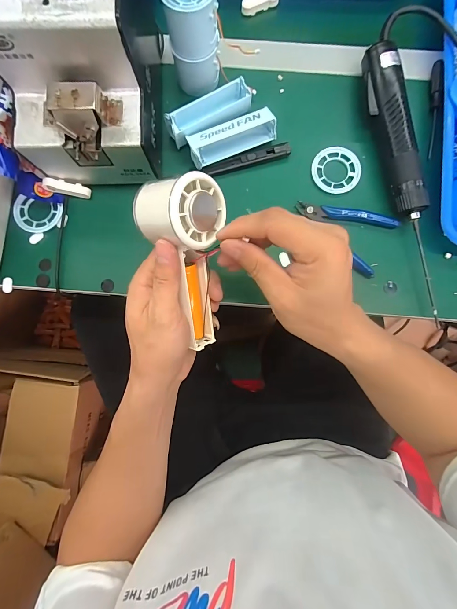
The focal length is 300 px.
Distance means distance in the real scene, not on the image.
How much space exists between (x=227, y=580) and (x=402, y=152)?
17.39 inches

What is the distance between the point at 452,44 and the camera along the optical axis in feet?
1.143

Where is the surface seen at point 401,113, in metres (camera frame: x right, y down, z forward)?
(0.191, -0.211, 0.329)

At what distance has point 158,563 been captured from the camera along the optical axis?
0.266 meters

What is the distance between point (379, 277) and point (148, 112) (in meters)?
0.340

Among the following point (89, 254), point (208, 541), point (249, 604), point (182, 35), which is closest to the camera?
point (249, 604)

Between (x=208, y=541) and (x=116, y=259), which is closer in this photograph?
(x=208, y=541)

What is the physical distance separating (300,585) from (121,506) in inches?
7.06

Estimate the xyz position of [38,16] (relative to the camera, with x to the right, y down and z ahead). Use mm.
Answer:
(-143, -216, 223)

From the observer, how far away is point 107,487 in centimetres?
29.5

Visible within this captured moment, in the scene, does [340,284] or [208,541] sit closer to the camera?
[340,284]

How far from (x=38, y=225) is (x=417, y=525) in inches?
18.71

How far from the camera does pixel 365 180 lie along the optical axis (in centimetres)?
36.1

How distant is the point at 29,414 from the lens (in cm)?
73.0

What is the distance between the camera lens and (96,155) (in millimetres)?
301

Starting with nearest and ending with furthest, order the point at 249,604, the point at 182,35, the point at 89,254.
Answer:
1. the point at 249,604
2. the point at 182,35
3. the point at 89,254

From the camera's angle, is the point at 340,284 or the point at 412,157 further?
the point at 412,157

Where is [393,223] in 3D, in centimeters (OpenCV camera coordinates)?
(19.1, -9.4, 34.6)

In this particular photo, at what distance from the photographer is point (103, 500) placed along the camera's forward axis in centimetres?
29.6

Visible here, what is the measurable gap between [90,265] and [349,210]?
1.058 ft

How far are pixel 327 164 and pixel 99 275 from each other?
1.033ft

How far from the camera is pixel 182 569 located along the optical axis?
252 mm

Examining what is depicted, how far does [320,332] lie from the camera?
24.3 centimetres
